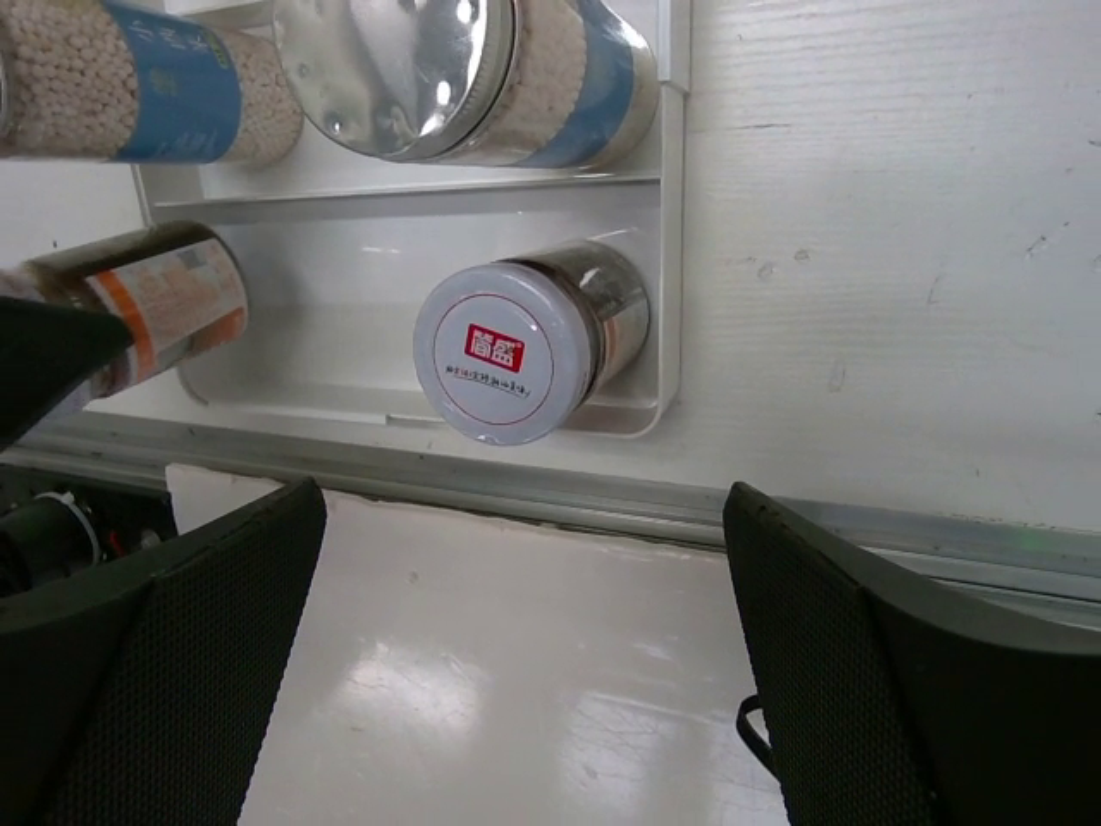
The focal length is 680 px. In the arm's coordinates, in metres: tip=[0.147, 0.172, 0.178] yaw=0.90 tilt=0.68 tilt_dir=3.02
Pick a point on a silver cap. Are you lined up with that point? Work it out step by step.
Silver cap: at (399, 78)
Where the gripper would land if it went straight down: (680, 358)
Gap right in the picture ≈ -0.035 m
Gap up in the picture ≈ 0.087 m
Picture right, in the arm's axes = (cos(yaw), sin(yaw)) = (cos(0.90), sin(0.90)) = (0.622, 0.783)
Picture up, in the arm's axes = (-sin(yaw), cos(yaw)) = (-0.783, 0.622)
Move = gap right × picture right + gap up × picture up = -0.035 × (0.622, 0.783) + 0.087 × (-0.783, 0.622) = (-0.090, 0.027) m
New position = tip + move = (0.147, 0.172) + (-0.090, 0.027) = (0.057, 0.199) m
Length of the move = √((-0.090)² + 0.027²) = 0.094 m
Lined up (within 0.02 m)? 0.094 ≥ 0.02, so no
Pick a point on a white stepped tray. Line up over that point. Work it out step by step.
White stepped tray: at (341, 240)
Where the gripper would land if it went straight down: (680, 358)
Gap right in the picture ≈ -0.179 m
Gap up in the picture ≈ 0.043 m
Picture right, in the arm's axes = (cos(yaw), sin(yaw)) = (cos(0.90), sin(0.90)) = (0.622, 0.783)
Picture up, in the arm's axes = (-sin(yaw), cos(yaw)) = (-0.783, 0.622)
Move = gap right × picture right + gap up × picture up = -0.179 × (0.622, 0.783) + 0.043 × (-0.783, 0.622) = (-0.145, -0.113) m
New position = tip + move = (0.147, 0.172) + (-0.145, -0.113) = (0.002, 0.059) m
Length of the move = √((-0.145)² + (-0.113)²) = 0.184 m
Already lined up (within 0.02 m)? 0.184 ≥ 0.02, so no
